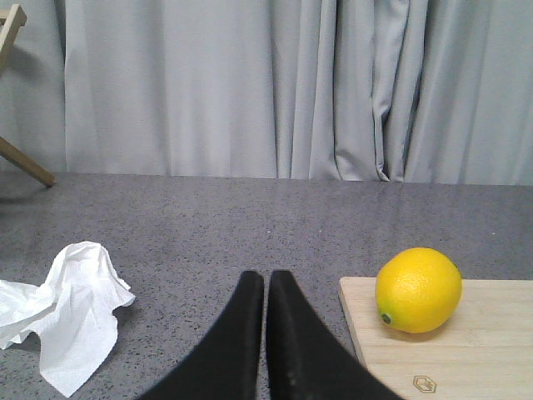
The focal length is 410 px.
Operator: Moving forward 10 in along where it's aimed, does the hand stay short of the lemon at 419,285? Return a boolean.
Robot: false
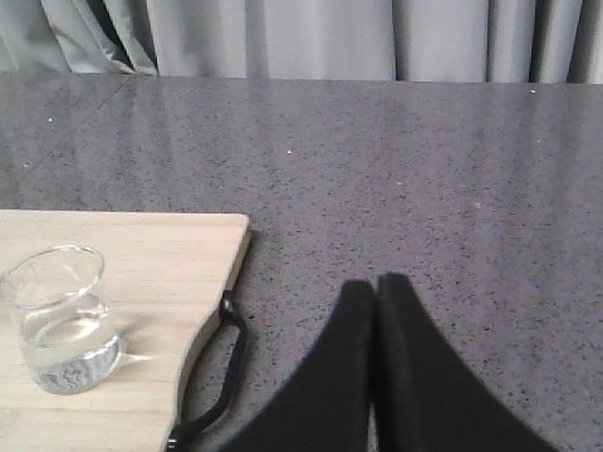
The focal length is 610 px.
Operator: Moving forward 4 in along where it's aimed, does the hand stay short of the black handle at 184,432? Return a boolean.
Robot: true
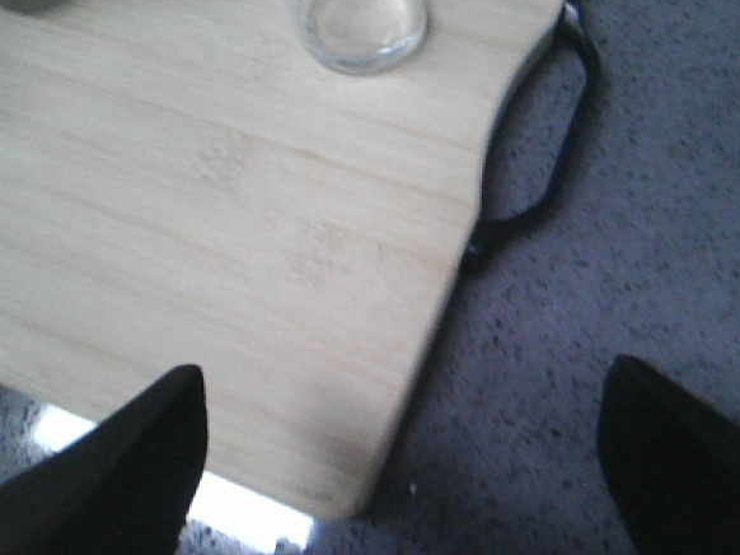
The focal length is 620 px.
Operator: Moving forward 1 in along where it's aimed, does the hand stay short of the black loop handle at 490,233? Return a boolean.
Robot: true
